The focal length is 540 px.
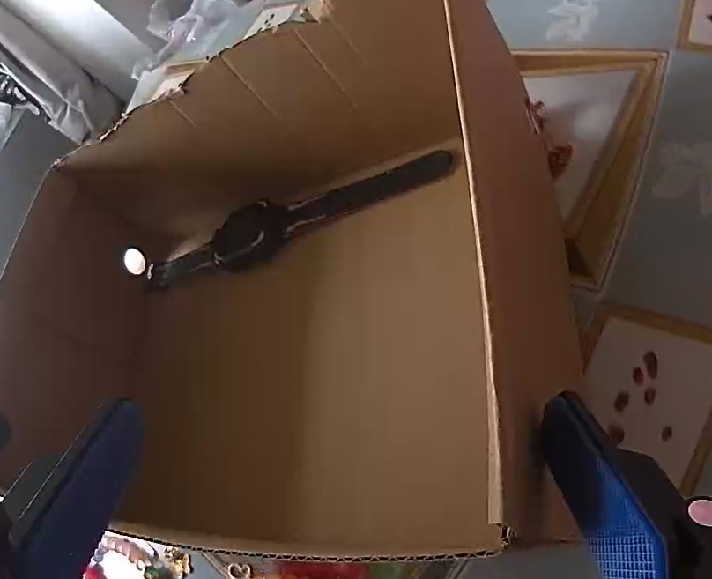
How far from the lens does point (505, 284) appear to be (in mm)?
123

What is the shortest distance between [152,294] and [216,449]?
0.141 metres

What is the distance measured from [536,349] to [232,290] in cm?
22.5

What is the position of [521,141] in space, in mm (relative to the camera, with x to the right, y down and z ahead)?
(62, -55, 191)

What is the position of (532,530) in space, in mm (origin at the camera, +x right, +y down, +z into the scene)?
(37, 51, 102)

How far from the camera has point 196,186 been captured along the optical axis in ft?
1.073

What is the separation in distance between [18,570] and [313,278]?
0.237 meters

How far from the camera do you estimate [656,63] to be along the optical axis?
0.734 feet

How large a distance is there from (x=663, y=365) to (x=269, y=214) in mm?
230

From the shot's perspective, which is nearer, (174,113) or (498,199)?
(498,199)

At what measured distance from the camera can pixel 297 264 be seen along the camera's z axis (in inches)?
11.93

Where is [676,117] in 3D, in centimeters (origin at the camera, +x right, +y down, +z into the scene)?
(14.8, -7.6, 20.8)

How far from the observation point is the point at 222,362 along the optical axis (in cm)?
30.1

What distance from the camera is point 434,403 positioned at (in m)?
0.224

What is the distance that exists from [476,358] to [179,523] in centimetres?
17.9

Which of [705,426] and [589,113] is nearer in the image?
[705,426]

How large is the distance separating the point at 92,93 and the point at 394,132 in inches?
71.06

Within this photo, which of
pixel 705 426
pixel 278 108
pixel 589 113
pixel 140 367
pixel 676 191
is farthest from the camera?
pixel 140 367

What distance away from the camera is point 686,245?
0.618ft

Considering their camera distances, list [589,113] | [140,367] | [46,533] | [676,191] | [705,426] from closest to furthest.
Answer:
[46,533], [705,426], [676,191], [589,113], [140,367]

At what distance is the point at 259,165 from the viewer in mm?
308

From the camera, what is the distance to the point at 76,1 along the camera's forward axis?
4.548 ft

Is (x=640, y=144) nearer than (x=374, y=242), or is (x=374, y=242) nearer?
(x=640, y=144)
